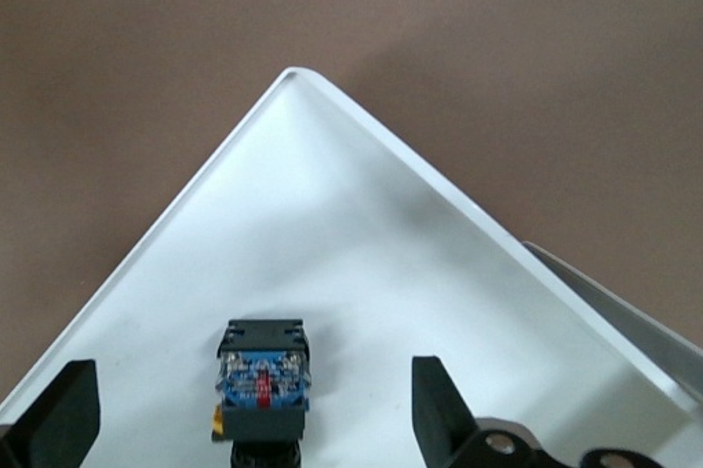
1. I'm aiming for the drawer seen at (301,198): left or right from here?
right
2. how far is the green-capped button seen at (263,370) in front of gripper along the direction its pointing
1.5 inches
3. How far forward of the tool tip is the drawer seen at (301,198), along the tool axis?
2.4 inches
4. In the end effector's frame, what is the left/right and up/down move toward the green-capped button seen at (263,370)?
right by 0.0 inches, then down by 0.8 inches
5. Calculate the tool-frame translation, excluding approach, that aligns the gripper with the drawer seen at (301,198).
right by 0.6 inches, then up by 1.7 inches
